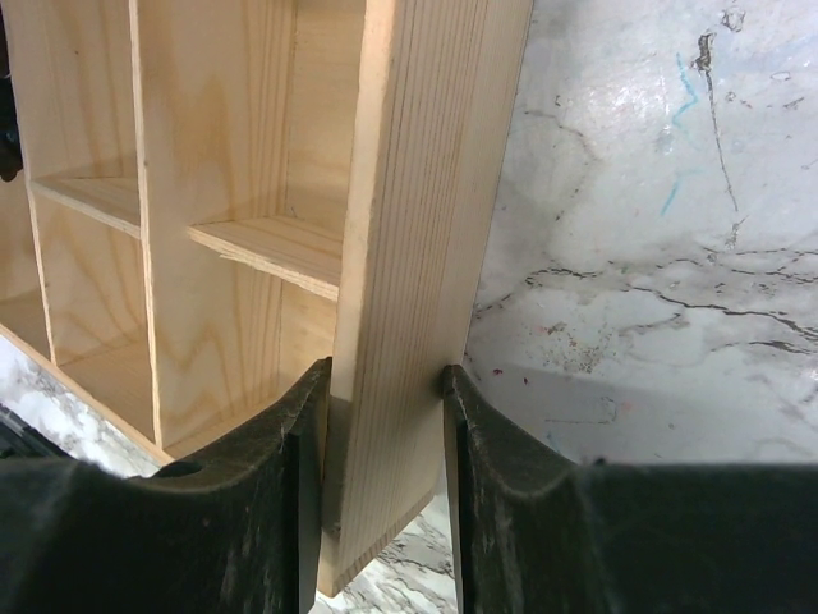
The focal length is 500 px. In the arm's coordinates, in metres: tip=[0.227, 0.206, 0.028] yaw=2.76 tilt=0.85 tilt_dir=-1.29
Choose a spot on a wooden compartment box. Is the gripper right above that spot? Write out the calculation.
Wooden compartment box: pixel (262, 175)
Spot straight below the gripper: (423, 361)
Offset right in the image: about -0.051 m
Offset up in the image: about 0.059 m
Image right, in the arm's axes = (cos(yaw), sin(yaw)) = (cos(2.76), sin(2.76)) = (-0.928, 0.372)
Image up, in the arm's axes = (-sin(yaw), cos(yaw)) = (-0.372, -0.928)
Move = offset right * image right + offset up * image up = -0.051 * (-0.928, 0.372) + 0.059 * (-0.372, -0.928) = (0.025, -0.074) m
Target = tip + move = (0.227, 0.206) + (0.025, -0.074) = (0.252, 0.132) m
Length of the move = sqrt(0.025^2 + (-0.074)^2) = 0.078 m
Lined up (within 0.02 m)? 0.078 >= 0.02, so no
